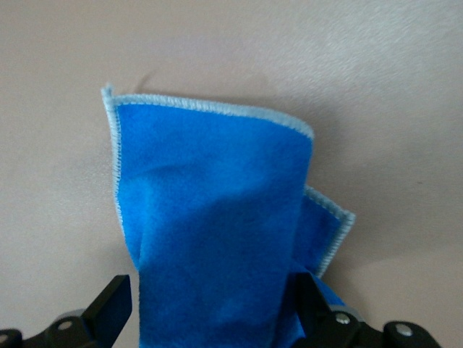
<question>Estimate the straight-line distance from the gripper tips to the blue cloth @ column 221, row 217.
A) 8.5 centimetres B) 5.0 centimetres</question>
<answer>B</answer>
